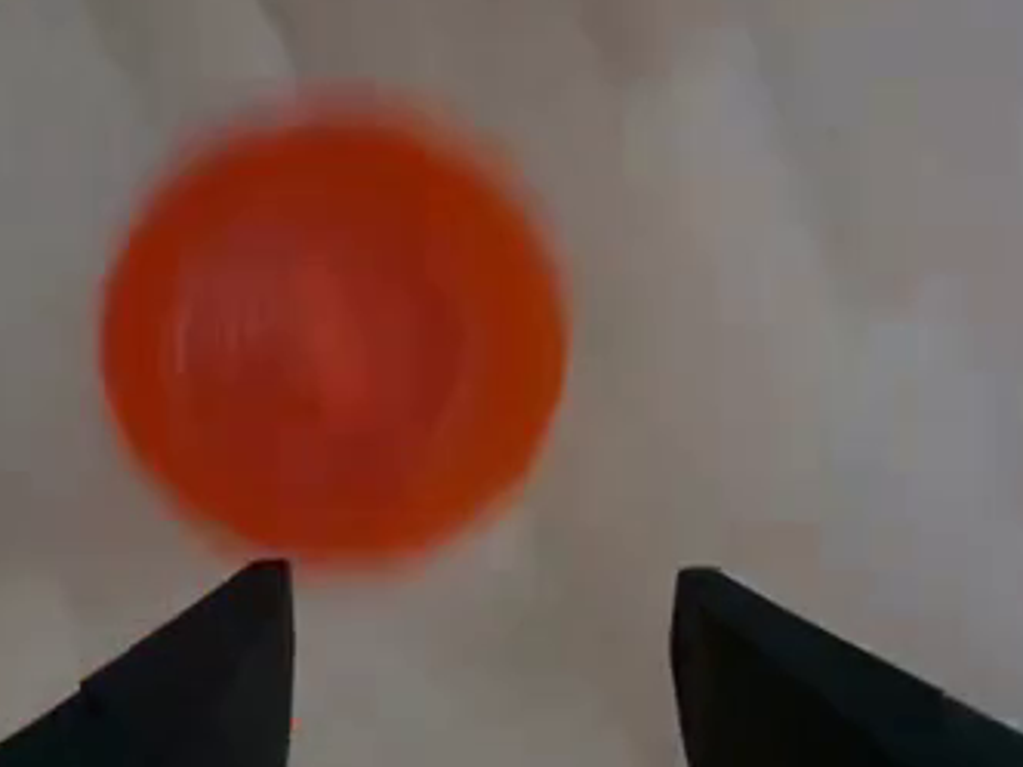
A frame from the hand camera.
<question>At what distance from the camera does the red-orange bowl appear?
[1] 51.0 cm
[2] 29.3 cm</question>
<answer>[2]</answer>
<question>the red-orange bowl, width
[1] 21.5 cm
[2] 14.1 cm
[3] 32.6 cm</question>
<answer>[2]</answer>
